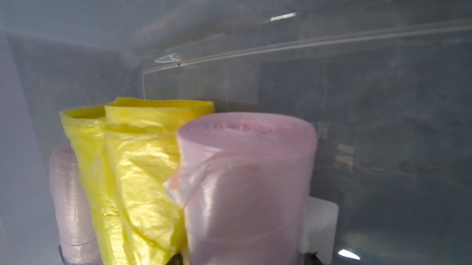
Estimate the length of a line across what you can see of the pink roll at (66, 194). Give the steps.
Physical size ≈ 12.6 cm
Edge pixels: (56, 148), (83, 263)
Size in the image = √((83 − 56)² + (263 − 148)²) = 118 px
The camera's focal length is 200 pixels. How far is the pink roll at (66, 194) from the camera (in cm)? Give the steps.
Distance from the camera = focal length × physical size ÷ size in the image = 200 × 12.6 ÷ 118 = 21.4 cm
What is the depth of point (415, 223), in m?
0.070
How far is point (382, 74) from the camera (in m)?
0.066
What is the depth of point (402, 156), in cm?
6.8
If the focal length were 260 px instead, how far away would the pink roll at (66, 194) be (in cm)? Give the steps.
Distance from the camera = focal length × physical size ÷ size in the image = 260 × 12.6 ÷ 118 = 27.8 cm
